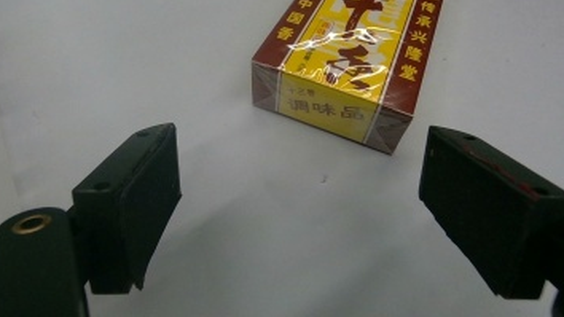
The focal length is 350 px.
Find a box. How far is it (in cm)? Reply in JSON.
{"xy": [340, 59], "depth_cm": 12.5}
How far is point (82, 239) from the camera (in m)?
0.06
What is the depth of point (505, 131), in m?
0.14
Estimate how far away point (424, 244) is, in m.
0.11
